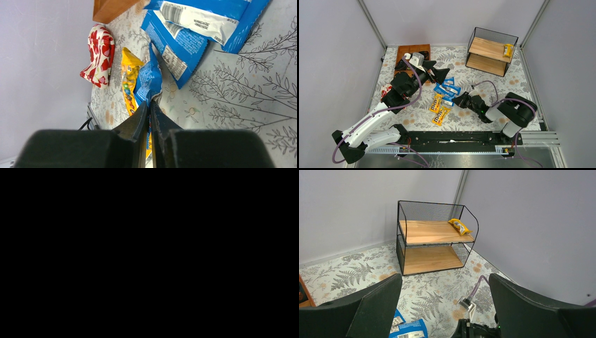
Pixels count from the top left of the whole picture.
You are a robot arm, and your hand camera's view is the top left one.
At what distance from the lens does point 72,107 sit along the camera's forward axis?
68.0 cm

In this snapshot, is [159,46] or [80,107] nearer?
[159,46]

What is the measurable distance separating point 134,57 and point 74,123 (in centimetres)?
61.5

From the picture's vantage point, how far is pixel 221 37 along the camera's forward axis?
12.9cm

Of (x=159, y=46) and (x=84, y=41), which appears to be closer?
(x=159, y=46)

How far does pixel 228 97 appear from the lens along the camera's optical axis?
0.13 meters

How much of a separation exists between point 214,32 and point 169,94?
0.10 meters

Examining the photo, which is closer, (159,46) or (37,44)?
(159,46)

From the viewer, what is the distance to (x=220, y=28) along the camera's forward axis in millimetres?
128

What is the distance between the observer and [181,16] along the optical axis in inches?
6.01

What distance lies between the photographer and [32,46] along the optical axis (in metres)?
0.56

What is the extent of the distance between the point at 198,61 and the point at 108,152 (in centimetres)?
14.1

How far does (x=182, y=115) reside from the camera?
0.18 m

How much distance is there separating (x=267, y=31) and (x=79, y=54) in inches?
26.29

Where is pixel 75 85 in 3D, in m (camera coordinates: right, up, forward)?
(-0.329, -0.001, 0.665)

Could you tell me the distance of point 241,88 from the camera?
125mm

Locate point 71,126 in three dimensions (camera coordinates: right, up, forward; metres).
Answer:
(-0.365, -0.189, 0.697)
